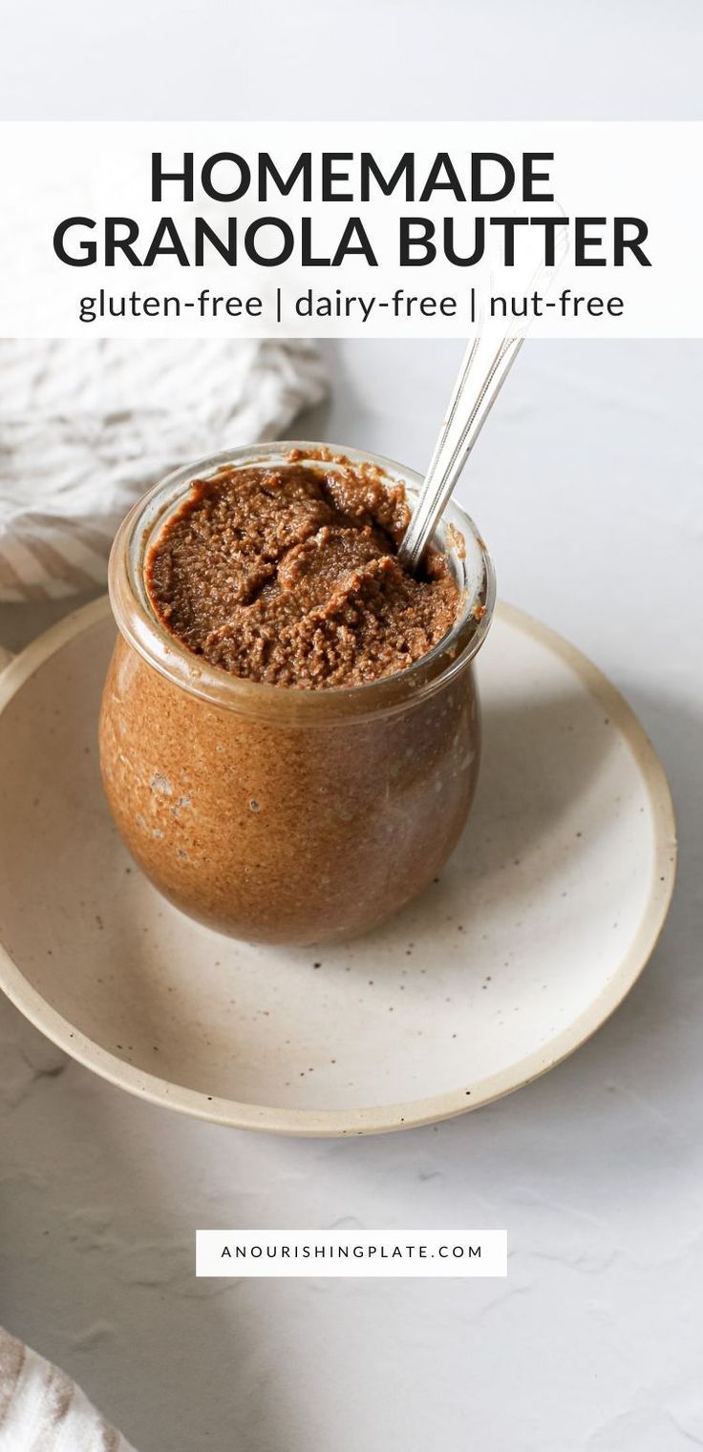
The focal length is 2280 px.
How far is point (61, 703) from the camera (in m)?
0.495
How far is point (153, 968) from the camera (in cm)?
46.7
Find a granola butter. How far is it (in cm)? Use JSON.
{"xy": [287, 704], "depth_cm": 40.9}
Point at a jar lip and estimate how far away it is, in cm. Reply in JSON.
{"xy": [278, 696], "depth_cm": 40.9}
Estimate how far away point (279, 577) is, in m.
0.428
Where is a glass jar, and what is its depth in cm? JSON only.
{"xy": [287, 752], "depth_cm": 41.9}
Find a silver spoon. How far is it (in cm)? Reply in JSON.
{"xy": [459, 436], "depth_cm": 41.6}
